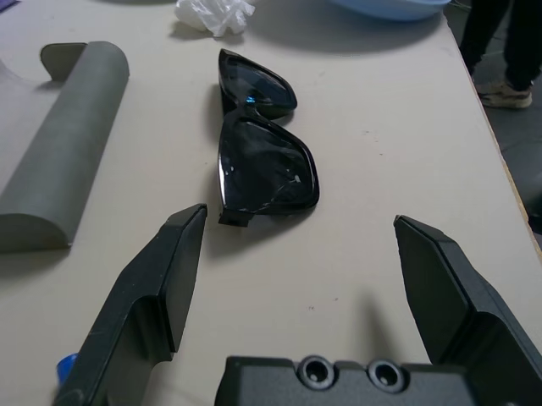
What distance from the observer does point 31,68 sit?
0.26m

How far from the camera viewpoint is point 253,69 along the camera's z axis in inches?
9.12

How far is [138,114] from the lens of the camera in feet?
0.73

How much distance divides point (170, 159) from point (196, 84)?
85 mm

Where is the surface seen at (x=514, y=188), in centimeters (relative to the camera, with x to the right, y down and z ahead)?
(13.6, -1.0, 18.4)

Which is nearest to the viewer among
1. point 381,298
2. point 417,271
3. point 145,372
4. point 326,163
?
point 145,372

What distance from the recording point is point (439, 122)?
0.22 m

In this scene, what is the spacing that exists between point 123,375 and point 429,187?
6.67 inches

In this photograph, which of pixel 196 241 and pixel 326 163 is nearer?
pixel 196 241

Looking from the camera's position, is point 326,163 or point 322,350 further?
point 326,163

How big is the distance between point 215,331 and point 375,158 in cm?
13.2

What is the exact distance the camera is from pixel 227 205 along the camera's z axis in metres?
0.15

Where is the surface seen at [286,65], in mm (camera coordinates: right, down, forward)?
(13, -114, 270)

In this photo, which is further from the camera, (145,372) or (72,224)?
(72,224)

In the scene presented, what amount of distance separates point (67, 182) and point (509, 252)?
210 mm

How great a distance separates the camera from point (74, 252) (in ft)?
0.50

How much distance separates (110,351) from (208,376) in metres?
0.06

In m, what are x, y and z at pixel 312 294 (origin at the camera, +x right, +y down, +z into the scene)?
(0.018, 0.037, 0.140)

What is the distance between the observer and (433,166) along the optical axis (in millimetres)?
194

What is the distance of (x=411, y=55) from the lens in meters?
0.28

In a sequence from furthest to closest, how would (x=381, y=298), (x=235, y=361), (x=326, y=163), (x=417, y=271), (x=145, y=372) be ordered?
(x=326, y=163)
(x=381, y=298)
(x=417, y=271)
(x=145, y=372)
(x=235, y=361)

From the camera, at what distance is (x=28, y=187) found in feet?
0.48

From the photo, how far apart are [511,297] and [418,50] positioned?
0.771 ft
